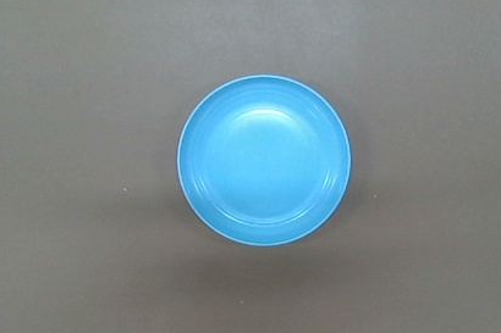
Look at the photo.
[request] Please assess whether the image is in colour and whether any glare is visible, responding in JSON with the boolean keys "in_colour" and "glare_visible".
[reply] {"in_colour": true, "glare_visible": true}
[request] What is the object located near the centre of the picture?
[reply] A round blue plate
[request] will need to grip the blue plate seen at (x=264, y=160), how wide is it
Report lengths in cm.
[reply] 20.0 centimetres
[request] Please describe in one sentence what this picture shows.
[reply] The picture shows a round, light blue plate resting on a plain grey surface, viewed from above.
